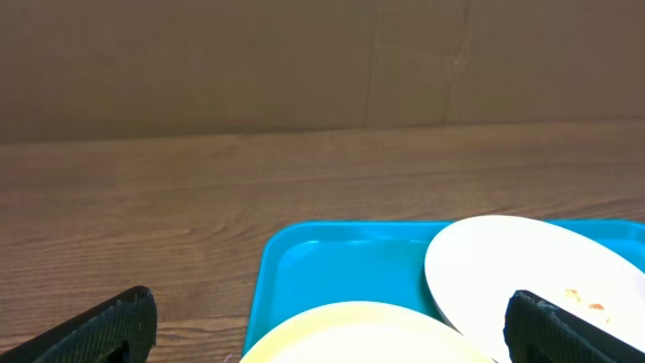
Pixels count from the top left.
### What's the depth to pixel (477, 124), in millimeters?
645

### how far apart pixel (44, 23) and pixel (401, 183)
I need it in millimeters.
538

### From where the camera sits, does pixel (44, 23) lie nearer than pixel (517, 223)? Write 1 for yes and 0 for no.
0

### distance camera pixel (332, 156)
I need it in millimeters.
534

### Estimate the true distance between pixel (477, 124) and pixel (230, 25). I need it in millimeters.
449

### Estimate the camera's range to pixel (230, 25). I need it in millimeters.
521

### Depth comparison between pixel (334, 146) and pixel (401, 183): which is farther?
pixel (334, 146)

